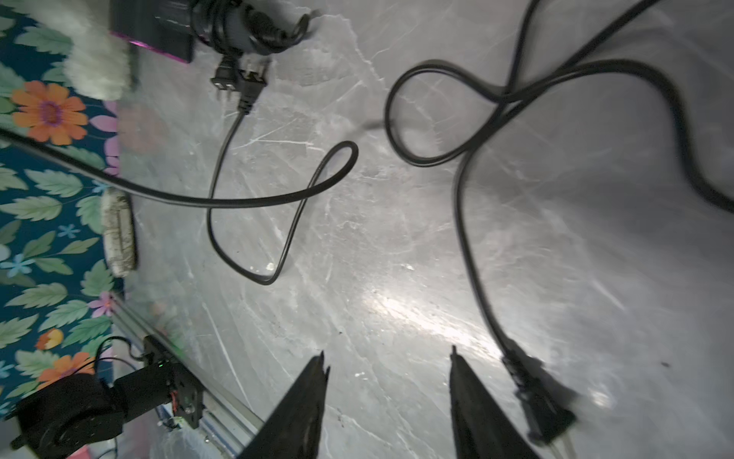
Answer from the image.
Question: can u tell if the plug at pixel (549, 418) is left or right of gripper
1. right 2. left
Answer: 1. right

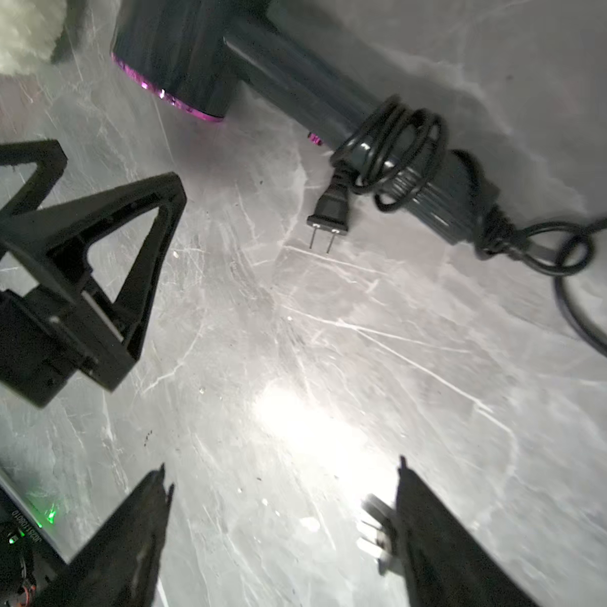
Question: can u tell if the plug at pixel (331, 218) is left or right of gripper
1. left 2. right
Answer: 2. right

